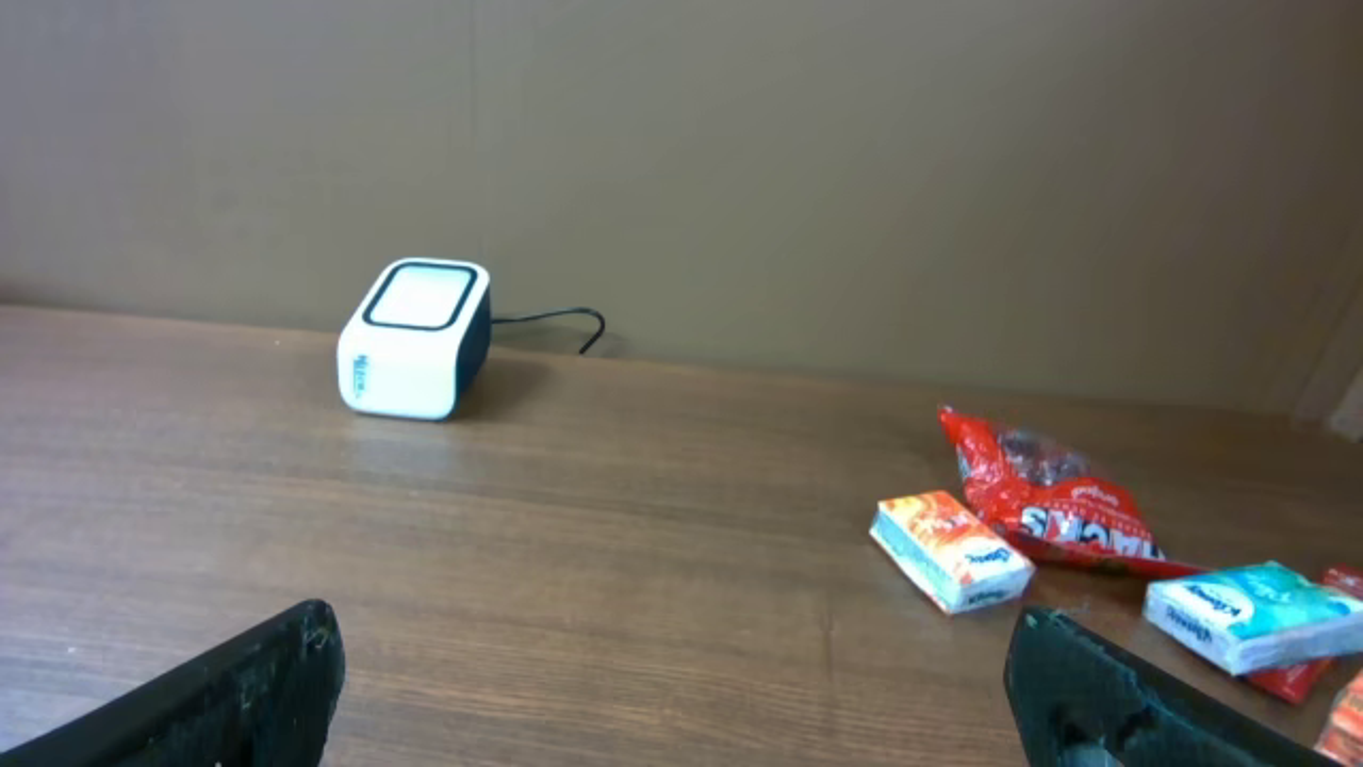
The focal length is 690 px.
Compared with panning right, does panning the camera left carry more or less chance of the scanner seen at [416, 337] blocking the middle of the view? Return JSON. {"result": "more"}
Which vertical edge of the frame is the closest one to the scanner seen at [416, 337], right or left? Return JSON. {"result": "left"}
